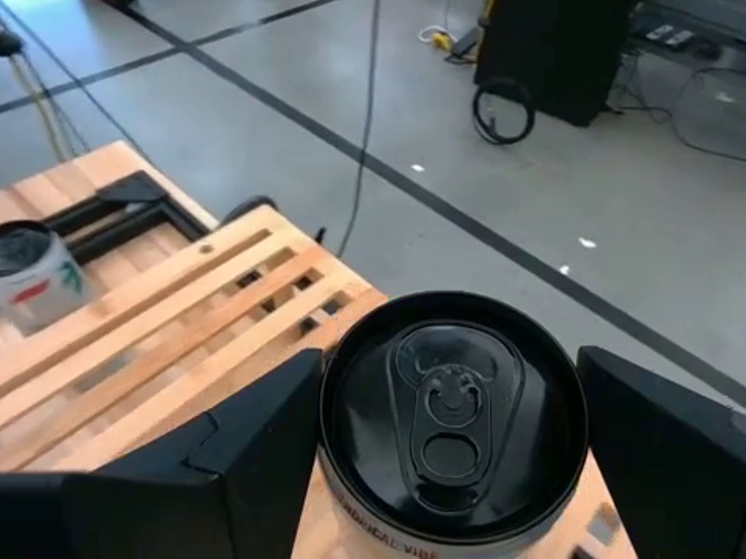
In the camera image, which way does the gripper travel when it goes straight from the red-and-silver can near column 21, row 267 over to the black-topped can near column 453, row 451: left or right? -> right
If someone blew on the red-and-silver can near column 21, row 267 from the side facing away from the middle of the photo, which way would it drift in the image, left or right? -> right
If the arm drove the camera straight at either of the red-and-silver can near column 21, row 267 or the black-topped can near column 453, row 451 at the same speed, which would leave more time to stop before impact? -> the red-and-silver can
